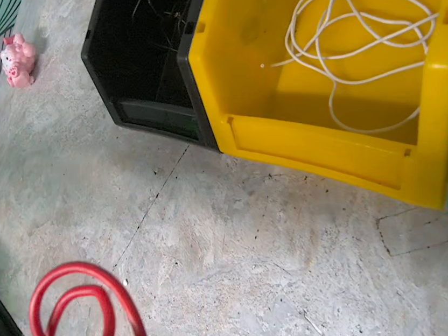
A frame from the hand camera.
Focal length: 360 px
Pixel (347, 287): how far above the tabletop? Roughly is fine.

0 inches.

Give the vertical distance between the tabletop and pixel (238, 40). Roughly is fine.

2 inches.

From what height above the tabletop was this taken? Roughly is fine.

8 inches.

